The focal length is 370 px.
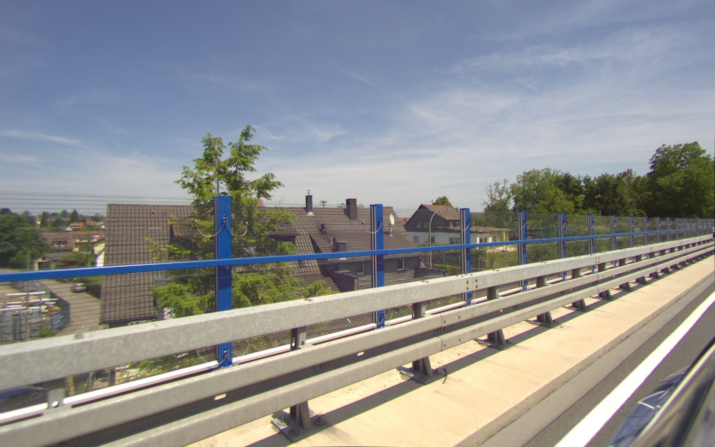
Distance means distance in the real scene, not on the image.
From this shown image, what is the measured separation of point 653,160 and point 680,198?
767 centimetres

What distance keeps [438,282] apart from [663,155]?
49649 millimetres

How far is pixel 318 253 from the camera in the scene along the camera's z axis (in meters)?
3.91

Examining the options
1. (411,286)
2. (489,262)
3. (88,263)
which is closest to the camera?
(88,263)

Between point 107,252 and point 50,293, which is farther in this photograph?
point 50,293

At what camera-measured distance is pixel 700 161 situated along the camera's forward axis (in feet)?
160

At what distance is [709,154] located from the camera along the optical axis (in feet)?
167

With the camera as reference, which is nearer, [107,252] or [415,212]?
[107,252]

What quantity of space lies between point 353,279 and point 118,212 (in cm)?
1425

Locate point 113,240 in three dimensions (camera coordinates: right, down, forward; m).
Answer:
(-13.14, 1.10, 20.30)

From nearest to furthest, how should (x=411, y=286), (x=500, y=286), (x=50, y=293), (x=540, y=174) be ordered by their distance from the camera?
(x=411, y=286) < (x=500, y=286) < (x=50, y=293) < (x=540, y=174)

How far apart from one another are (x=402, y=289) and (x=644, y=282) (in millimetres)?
15826

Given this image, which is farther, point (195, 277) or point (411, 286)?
point (411, 286)

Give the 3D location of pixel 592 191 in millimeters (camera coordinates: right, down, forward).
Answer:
(30079, -3352, 46314)

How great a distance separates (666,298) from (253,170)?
8.92m

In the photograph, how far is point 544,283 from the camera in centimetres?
778

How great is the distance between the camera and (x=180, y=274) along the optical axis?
9.24 m

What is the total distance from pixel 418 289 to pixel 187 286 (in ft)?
57.6

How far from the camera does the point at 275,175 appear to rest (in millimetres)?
8852

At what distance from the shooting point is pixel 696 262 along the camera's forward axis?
1235 cm

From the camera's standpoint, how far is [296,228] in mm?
26180

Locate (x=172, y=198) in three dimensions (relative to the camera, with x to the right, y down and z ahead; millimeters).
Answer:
(-1525, -166, 3125)

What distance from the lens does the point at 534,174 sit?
76693 millimetres
